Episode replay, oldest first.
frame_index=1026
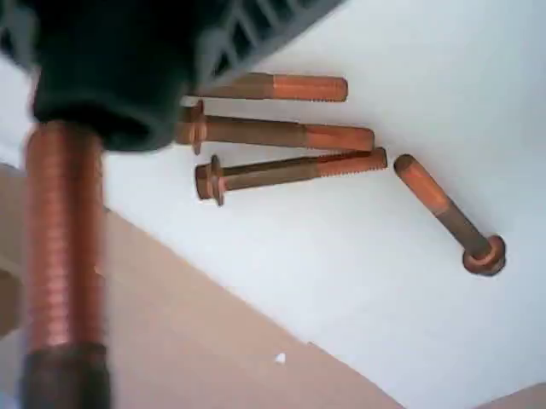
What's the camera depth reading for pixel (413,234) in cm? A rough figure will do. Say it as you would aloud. Sixteen centimetres.
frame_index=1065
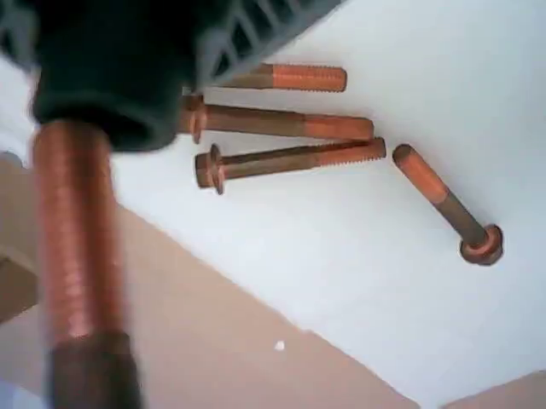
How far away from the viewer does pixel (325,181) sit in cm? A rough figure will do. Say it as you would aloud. Fifteen centimetres.
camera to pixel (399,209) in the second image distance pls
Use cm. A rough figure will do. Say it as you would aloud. Sixteen centimetres.
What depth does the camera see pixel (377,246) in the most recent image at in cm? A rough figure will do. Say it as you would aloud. Seventeen centimetres.
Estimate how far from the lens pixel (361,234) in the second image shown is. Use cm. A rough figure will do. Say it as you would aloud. Sixteen centimetres.
